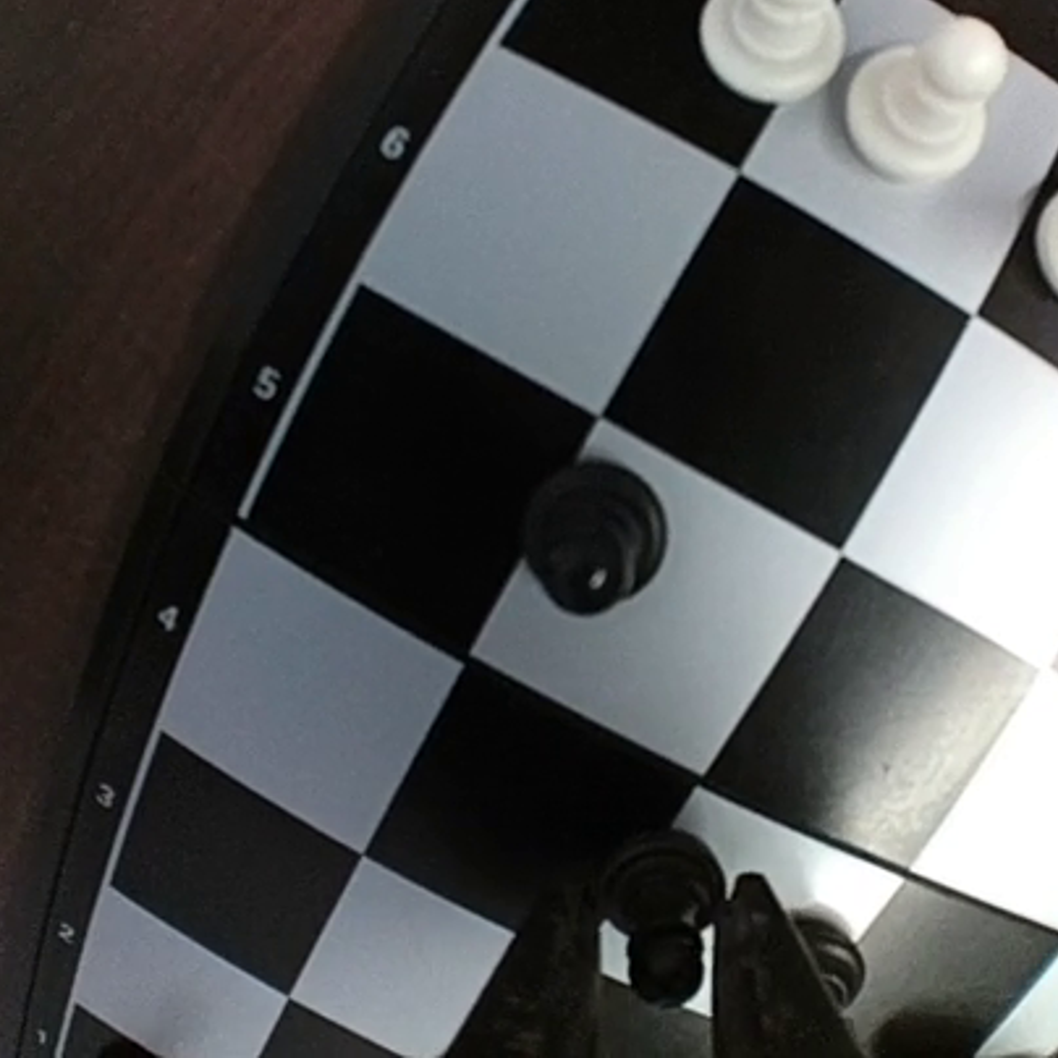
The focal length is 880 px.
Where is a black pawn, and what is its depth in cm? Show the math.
Position in the image: (598, 532)
Opposite edges: (537, 578), (652, 492)
Size in the image = √((652 - 537)² + (578 - 492)²) = 144 px
Physical size ≈ 1.5 cm
Distance from the camera = focal length × physical size / size in the image = 880 × 1.5 / 144 = 9.2 cm
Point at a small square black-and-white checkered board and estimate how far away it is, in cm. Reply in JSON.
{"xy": [1017, 653], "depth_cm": 10.0}
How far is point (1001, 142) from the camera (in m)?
0.09
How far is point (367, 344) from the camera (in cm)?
9.7
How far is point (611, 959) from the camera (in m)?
0.10
